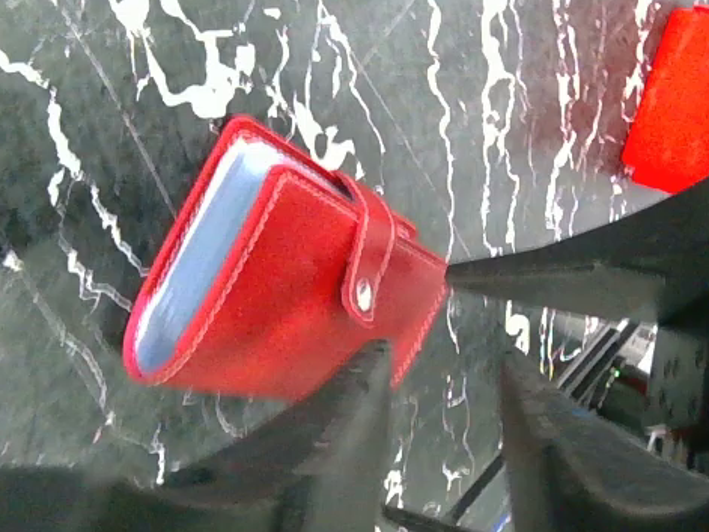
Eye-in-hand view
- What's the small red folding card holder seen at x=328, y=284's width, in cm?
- 6.8 cm.
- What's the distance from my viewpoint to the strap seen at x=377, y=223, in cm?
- 18.5 cm.
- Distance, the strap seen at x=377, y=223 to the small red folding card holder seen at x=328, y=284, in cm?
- 2.2 cm.
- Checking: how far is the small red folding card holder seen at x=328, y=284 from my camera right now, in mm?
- 184 mm.
